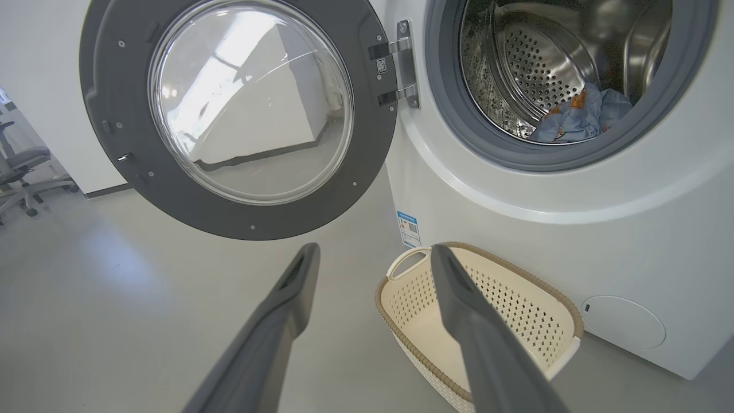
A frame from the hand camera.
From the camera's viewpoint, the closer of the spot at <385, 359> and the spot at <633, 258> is the spot at <633, 258>.
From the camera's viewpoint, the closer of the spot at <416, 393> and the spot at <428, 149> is the spot at <416, 393>.
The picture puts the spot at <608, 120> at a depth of 41.1 cm.
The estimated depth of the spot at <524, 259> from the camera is 46.9 cm.
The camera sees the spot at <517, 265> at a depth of 48.6 cm.
